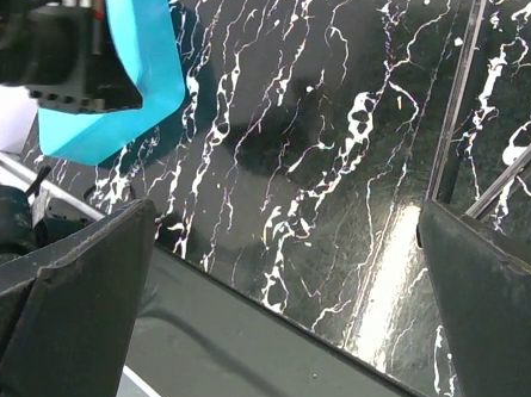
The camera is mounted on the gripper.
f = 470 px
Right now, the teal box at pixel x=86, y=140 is 17.7 in from the gripper tips.
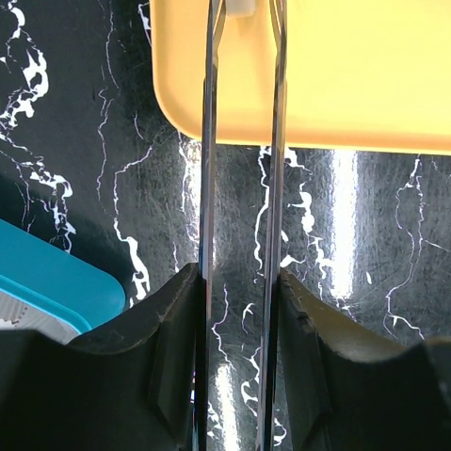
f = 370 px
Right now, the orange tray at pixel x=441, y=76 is 6.5 in from the gripper tips.
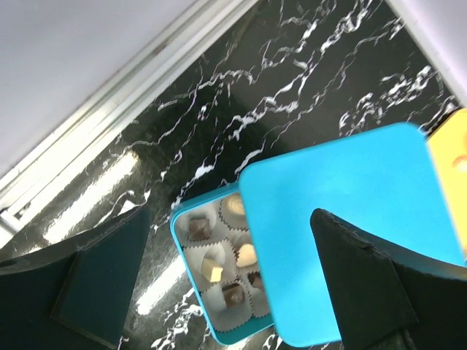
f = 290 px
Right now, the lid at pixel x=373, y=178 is 6.8 in from the gripper tips.
